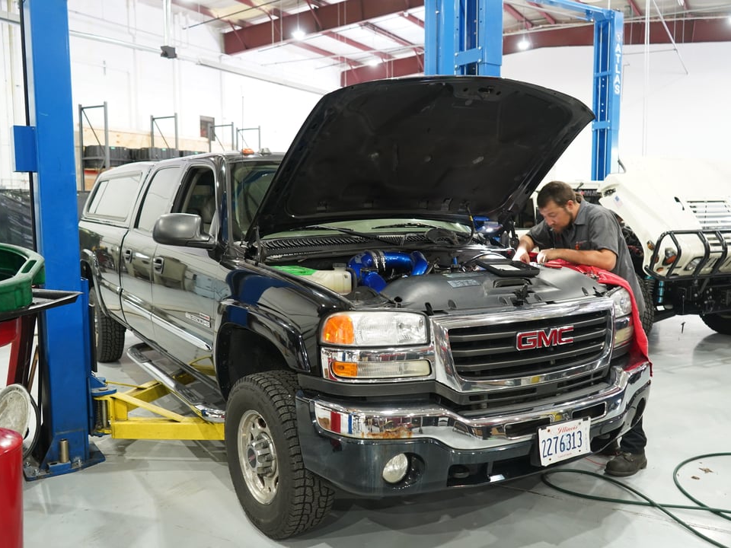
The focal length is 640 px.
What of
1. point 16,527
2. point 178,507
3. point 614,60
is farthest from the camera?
point 614,60

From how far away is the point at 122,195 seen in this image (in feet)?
15.1

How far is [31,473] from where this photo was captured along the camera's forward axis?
10.4 feet

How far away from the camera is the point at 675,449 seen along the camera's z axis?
11.5 ft

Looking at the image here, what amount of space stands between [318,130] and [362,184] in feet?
2.11

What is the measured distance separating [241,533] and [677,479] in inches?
83.2

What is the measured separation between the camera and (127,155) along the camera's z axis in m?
10.5

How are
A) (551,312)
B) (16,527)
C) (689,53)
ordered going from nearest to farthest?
(16,527) < (551,312) < (689,53)

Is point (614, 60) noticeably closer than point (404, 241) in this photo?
No

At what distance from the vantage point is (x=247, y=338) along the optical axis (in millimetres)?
2960

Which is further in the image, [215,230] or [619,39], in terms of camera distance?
[619,39]

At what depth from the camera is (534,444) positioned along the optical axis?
226 centimetres

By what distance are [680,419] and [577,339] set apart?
199 cm

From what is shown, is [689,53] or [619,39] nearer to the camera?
[619,39]

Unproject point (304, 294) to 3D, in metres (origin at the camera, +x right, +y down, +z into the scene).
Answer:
(-0.23, 0.08, 2.37)

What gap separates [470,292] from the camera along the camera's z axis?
97.4 inches

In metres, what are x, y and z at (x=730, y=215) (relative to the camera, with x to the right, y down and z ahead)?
(3.34, -0.53, 5.75)

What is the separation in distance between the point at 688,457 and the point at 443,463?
1.96 m

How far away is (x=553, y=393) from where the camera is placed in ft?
7.99

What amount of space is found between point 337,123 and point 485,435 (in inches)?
54.5

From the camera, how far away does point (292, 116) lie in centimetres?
1763

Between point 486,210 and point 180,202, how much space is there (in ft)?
5.81

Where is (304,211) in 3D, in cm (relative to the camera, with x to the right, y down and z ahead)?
(-30, -31, 314)
